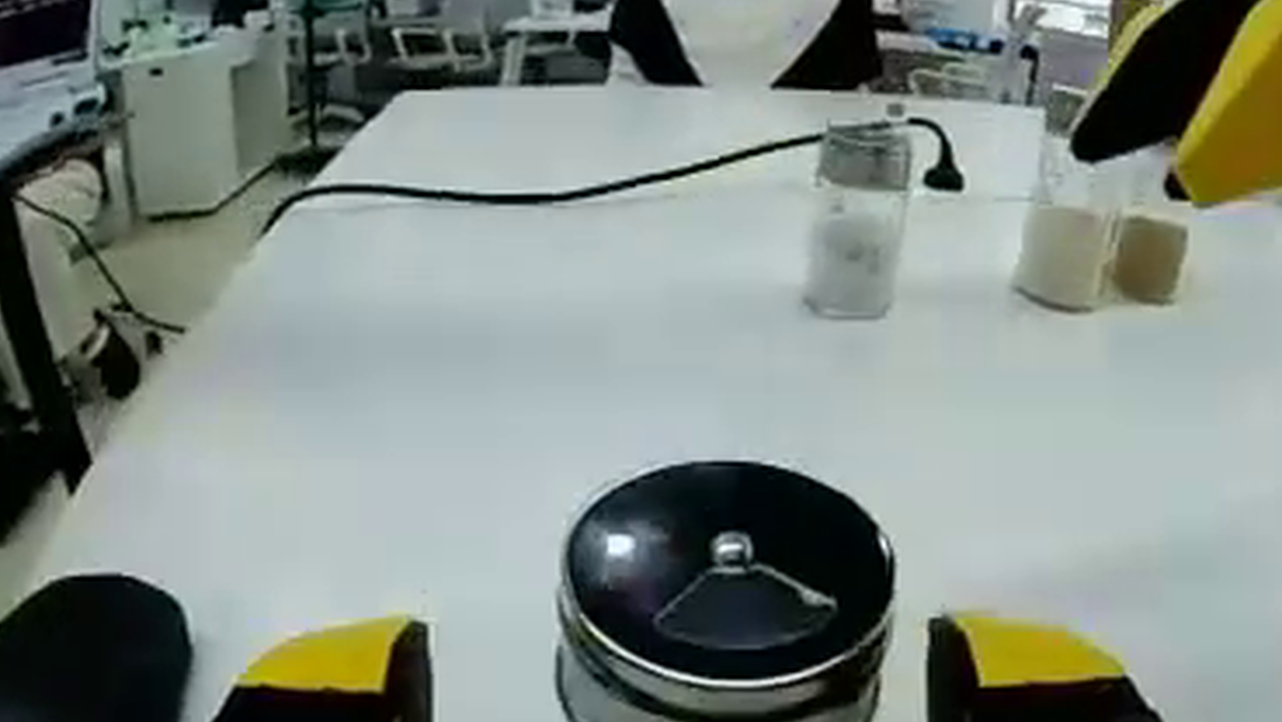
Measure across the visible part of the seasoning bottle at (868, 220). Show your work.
Actual size ≈ 4.3 cm
Endpoints: (819, 215), (906, 224)
Size in pixels = √((906 − 819)² + (224 − 215)²) = 87 px
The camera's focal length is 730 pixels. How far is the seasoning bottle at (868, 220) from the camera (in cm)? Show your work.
Depth = focal length × actual size / size in pixels = 730 × 4.3 / 87 = 36.1 cm
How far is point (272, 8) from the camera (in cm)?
394.3
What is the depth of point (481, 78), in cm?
404.9
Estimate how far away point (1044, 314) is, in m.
0.375
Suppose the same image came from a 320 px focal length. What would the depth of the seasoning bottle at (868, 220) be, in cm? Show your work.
Depth = focal length × actual size / size in pixels = 320 × 4.3 / 87 = 15.8 cm
